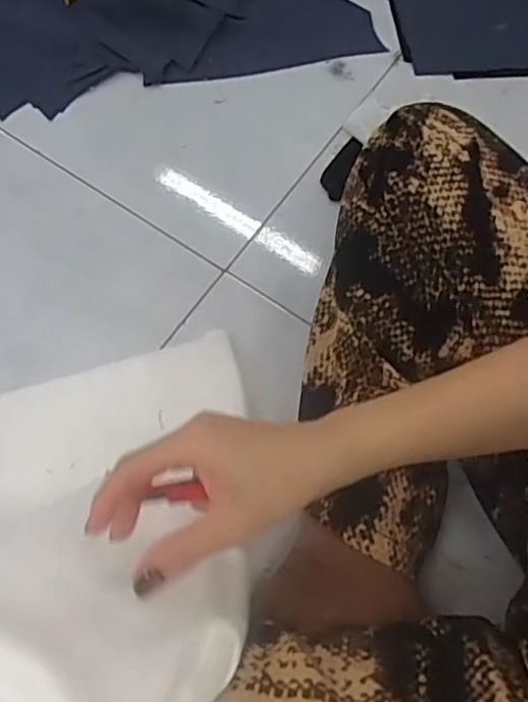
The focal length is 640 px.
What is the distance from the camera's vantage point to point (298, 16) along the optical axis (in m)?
0.66

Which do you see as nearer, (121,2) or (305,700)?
(305,700)

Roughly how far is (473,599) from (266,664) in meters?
0.19

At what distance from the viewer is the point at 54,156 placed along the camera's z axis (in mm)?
616

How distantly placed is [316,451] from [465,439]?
0.08m

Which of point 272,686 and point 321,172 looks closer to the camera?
point 272,686

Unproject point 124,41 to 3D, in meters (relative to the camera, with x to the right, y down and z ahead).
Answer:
(-0.147, -0.324, 0.636)

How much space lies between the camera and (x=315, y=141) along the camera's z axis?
2.166ft

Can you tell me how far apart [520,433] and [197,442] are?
0.584 feet

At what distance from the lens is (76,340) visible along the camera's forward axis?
55.6 cm

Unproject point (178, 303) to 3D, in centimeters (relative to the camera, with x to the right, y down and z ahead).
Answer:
(-7.5, -4.4, 56.8)

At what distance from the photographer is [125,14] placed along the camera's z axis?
0.63 m

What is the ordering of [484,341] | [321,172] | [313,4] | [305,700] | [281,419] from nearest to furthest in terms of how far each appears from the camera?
1. [305,700]
2. [484,341]
3. [281,419]
4. [321,172]
5. [313,4]

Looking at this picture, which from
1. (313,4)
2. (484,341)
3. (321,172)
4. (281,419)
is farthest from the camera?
(313,4)

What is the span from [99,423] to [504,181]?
35.9cm

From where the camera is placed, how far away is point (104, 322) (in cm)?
56.2

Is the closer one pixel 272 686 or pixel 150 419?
pixel 272 686

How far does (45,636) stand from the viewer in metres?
0.36

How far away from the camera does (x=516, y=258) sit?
17.07 inches

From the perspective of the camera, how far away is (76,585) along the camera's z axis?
0.39 m

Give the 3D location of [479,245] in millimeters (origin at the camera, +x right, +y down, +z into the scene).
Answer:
(151, -74, 438)

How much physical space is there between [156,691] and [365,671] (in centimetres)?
11.4

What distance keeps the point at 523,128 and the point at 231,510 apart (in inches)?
19.39
